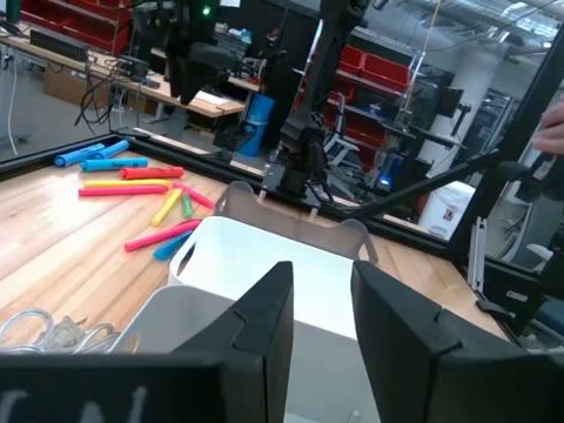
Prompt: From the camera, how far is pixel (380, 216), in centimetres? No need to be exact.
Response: 81 centimetres.

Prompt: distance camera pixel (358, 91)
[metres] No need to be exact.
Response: 4.27 metres.

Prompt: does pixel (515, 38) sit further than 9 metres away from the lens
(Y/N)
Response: N.

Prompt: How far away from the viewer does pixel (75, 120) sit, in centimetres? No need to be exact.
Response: 354 centimetres.

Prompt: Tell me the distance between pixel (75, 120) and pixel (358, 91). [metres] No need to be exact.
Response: 2.91 metres.

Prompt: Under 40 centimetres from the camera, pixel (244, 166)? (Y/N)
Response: N.

